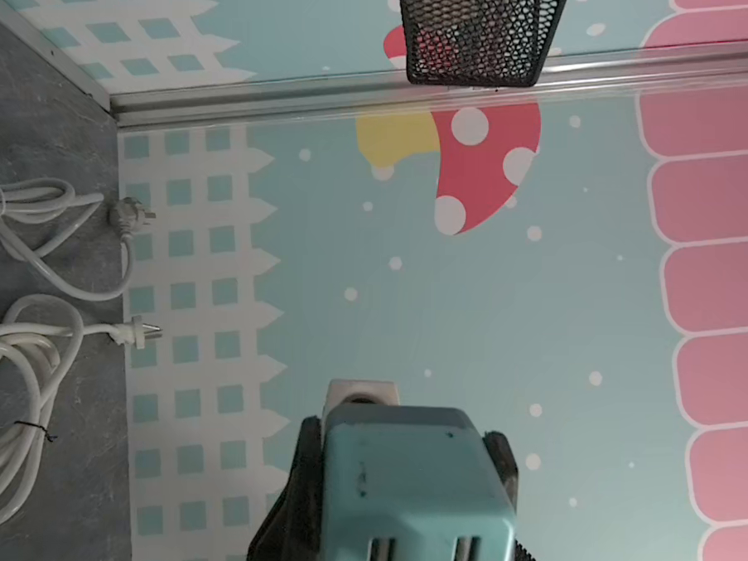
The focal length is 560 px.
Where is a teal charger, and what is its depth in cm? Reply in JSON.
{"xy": [420, 512], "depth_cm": 11.7}
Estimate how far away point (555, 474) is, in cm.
64.9
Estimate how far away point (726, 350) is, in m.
0.668
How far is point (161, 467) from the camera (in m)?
0.646
